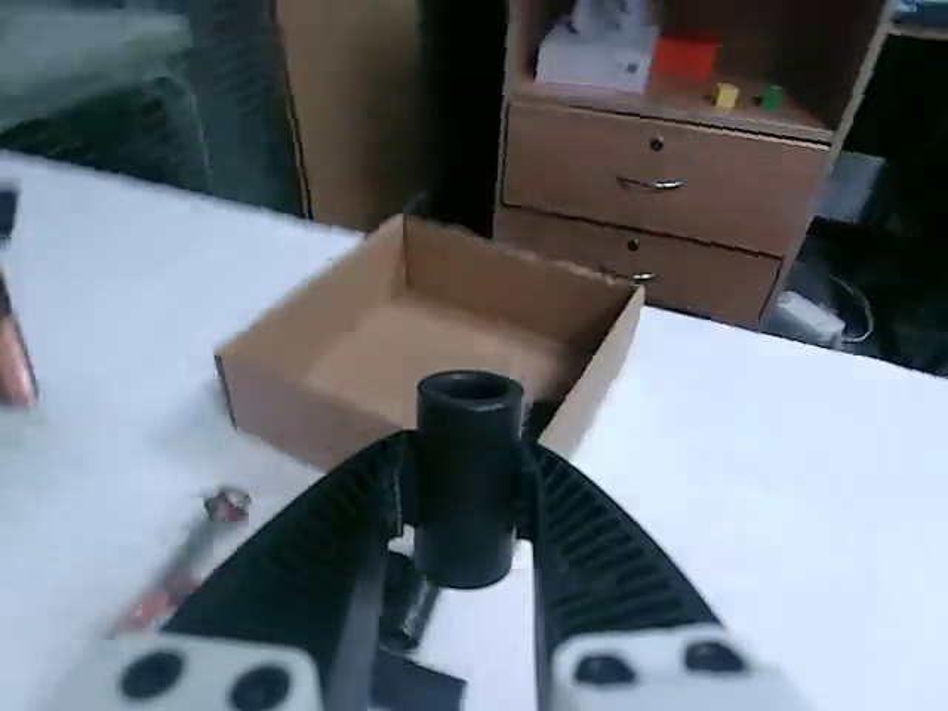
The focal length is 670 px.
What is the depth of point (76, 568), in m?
0.262
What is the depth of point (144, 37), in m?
0.929
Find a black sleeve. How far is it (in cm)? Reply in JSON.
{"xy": [470, 430], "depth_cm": 11.7}
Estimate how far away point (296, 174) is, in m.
1.216
